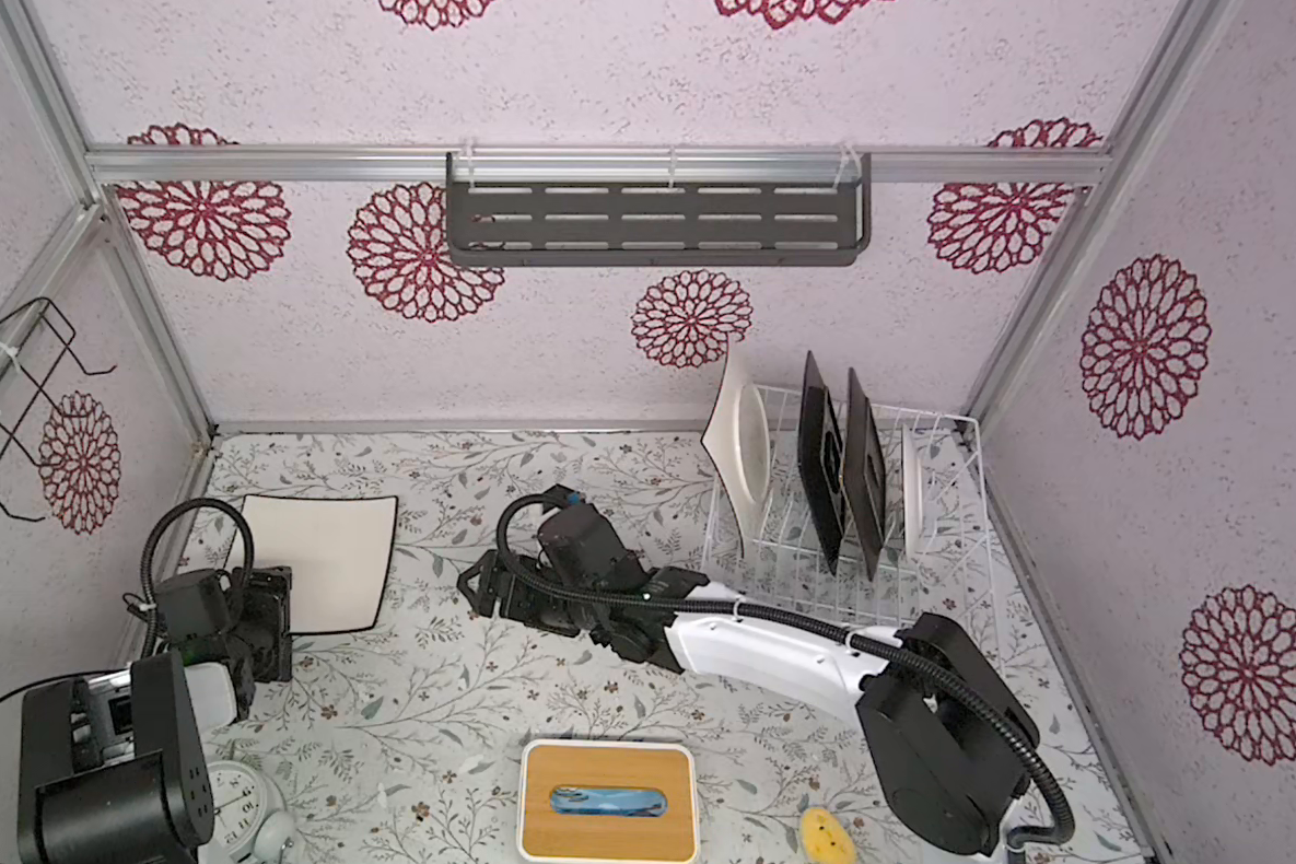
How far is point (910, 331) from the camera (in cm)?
116.2
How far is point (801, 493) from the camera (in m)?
0.935
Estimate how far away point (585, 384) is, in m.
1.238
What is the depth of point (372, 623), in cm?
99.5
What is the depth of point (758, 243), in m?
0.956
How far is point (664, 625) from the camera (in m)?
0.649
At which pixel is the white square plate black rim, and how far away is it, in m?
(736, 435), 0.973 m
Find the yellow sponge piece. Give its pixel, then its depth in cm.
(820, 830), 83.9 cm
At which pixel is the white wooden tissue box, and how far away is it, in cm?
(610, 804), 85.8 cm
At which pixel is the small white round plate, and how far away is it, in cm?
(913, 474), 99.8 cm
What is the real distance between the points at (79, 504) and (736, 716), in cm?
81.5
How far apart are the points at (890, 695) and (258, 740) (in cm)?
70.6
